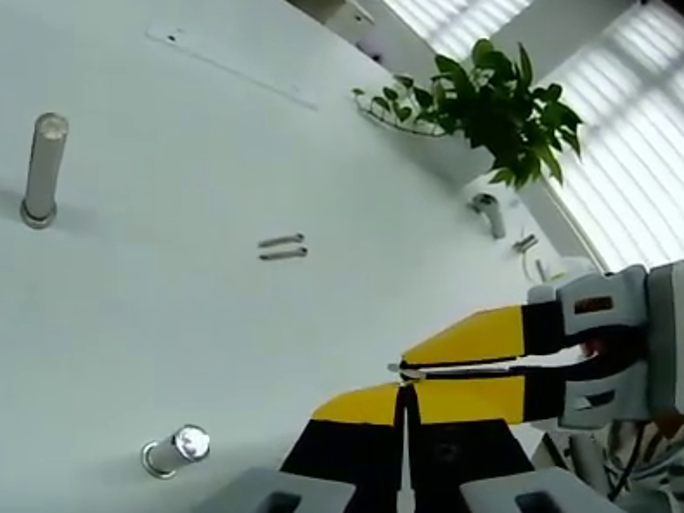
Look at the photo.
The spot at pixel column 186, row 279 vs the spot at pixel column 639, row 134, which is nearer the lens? the spot at pixel column 186, row 279
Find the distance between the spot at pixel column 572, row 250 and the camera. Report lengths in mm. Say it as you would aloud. one thousand nine hundred sixty-six millimetres
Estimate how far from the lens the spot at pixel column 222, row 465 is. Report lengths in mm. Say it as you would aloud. one hundred sixty-six millimetres
